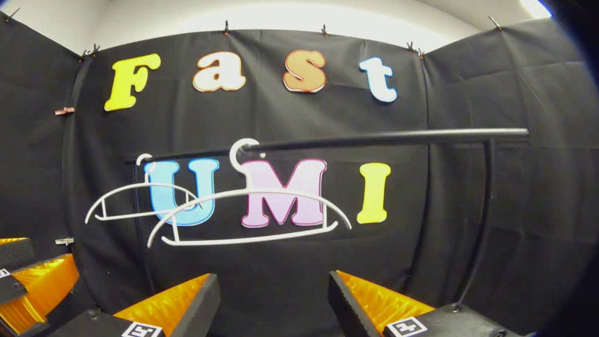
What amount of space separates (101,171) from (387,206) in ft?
4.242

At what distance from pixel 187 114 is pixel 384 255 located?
1.139 metres

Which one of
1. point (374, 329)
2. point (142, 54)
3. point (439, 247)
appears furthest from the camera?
point (439, 247)

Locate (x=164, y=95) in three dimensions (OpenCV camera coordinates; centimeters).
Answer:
(-55.3, -35.4, 79.1)

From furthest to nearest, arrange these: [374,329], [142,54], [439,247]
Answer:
[439,247] → [142,54] → [374,329]

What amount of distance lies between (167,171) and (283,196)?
1.537 ft

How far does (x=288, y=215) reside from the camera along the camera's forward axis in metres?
0.874

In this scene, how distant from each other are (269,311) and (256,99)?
3.509 feet

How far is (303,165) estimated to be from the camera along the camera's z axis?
0.895 m

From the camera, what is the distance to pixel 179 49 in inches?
31.90

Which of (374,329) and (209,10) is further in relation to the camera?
(209,10)

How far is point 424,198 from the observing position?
1.045 metres

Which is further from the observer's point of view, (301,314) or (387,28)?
(387,28)

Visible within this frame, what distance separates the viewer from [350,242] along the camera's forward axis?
3.074 feet

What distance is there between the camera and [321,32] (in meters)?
0.990

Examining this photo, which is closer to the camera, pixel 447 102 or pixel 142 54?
pixel 142 54

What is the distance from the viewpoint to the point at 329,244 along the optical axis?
3.000ft

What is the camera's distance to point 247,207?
2.762ft

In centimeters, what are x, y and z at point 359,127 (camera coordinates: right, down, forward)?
(27.2, -20.3, 98.2)

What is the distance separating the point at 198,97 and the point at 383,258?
1.175 metres

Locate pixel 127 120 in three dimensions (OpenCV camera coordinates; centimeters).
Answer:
(-71.8, -24.1, 74.4)

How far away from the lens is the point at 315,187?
90.1 cm

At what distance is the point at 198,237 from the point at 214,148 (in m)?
0.408
